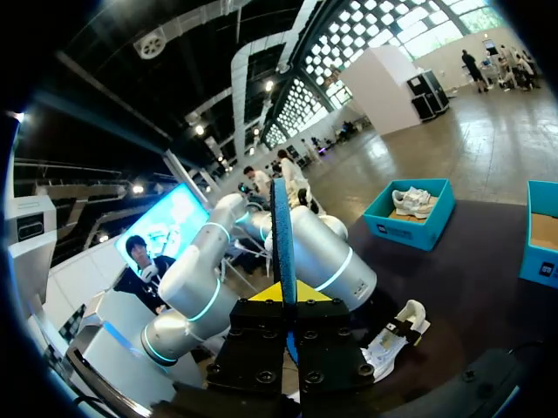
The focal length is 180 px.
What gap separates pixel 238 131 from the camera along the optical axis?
6.990 metres

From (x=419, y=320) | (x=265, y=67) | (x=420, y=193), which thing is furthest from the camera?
(x=265, y=67)

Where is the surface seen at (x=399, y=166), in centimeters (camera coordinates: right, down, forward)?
(213.7, -93.5, 308.9)

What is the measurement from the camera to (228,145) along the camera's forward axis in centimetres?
721.6

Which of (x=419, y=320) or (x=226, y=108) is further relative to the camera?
(x=226, y=108)

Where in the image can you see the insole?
(282, 236)

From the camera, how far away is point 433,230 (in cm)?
53.9

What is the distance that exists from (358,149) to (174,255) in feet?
20.237

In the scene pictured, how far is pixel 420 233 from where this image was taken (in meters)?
0.552

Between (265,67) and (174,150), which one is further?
(174,150)

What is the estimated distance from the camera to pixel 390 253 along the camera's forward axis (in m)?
0.710

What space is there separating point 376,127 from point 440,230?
241.99 inches

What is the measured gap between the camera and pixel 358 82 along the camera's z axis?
4537mm

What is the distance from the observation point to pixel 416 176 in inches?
96.86

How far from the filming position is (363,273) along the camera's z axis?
0.265 metres

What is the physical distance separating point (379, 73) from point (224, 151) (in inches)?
261.75

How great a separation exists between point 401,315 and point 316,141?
302.27 inches

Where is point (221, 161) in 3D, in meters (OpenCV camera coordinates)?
(-2.919, -2.186, 7.024)
